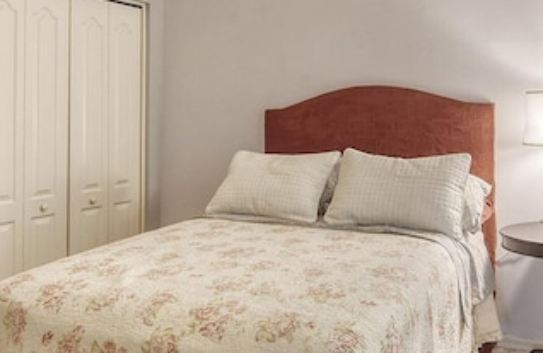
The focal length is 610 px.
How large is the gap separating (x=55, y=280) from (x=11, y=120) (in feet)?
5.13

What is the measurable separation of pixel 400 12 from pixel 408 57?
252 mm

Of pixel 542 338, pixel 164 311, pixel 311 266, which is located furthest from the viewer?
pixel 542 338

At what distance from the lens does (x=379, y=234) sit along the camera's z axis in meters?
2.59

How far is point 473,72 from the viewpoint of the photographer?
3.10m

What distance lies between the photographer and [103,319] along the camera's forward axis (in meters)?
1.73

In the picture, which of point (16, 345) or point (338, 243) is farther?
point (338, 243)

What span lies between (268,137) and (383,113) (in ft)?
2.37

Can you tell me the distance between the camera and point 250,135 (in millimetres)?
3793

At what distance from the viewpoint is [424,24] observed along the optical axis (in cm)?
321

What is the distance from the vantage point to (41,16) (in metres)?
3.31

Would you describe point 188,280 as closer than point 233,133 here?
Yes

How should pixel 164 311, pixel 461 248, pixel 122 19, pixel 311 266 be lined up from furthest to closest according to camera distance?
1. pixel 122 19
2. pixel 461 248
3. pixel 311 266
4. pixel 164 311

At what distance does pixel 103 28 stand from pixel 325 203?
5.92ft

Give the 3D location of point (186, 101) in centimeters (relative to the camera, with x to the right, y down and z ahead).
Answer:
(-55, -50, 400)

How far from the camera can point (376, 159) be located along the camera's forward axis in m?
2.90

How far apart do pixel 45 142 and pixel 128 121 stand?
0.65m

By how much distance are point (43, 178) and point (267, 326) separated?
225cm

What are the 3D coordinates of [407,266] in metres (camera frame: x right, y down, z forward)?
(0.46, 0.30, 2.08)

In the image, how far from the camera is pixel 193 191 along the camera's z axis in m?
4.04

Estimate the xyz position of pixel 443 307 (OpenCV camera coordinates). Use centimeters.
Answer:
(58, 44, 209)

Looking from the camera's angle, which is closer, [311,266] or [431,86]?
[311,266]

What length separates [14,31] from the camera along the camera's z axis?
318 centimetres
